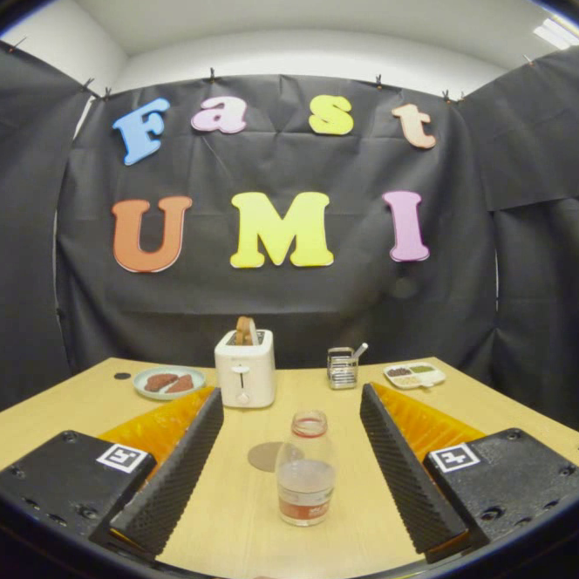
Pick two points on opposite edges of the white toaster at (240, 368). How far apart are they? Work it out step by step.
Real span ≈ 11.6 cm
Edge pixels: (216, 371), (274, 366)
Apparent span = sqrt((274 - 216)^2 + (371 - 366)^2) = 58 px
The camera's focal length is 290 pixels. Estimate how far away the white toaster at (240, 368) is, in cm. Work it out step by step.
Distance from the camera = focal length * real span / apparent span = 290 * 11.6 / 58 = 58.0 cm
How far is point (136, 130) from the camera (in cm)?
92.4
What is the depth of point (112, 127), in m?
0.92
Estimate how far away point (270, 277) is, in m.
0.90
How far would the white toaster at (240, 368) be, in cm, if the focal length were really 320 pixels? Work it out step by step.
Distance from the camera = focal length * real span / apparent span = 320 * 11.6 / 58 = 64.0 cm
